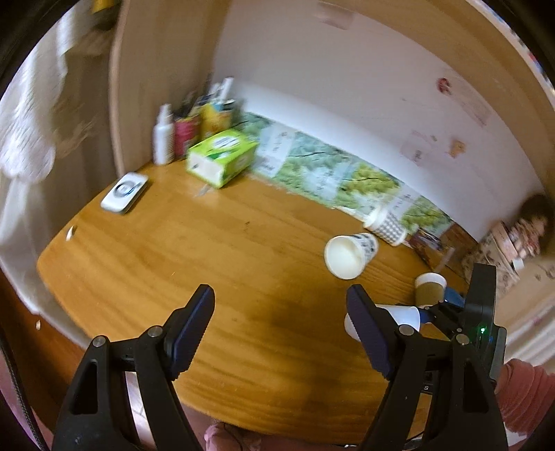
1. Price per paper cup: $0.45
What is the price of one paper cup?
$0.45 per cup
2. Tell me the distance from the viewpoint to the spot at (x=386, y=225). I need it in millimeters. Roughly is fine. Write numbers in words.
four hundred twenty millimetres
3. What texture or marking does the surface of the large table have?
A smooth, light wood grain
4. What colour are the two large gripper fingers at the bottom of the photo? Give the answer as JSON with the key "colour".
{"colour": "black"}
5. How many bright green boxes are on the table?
There is one bright green box on the table.
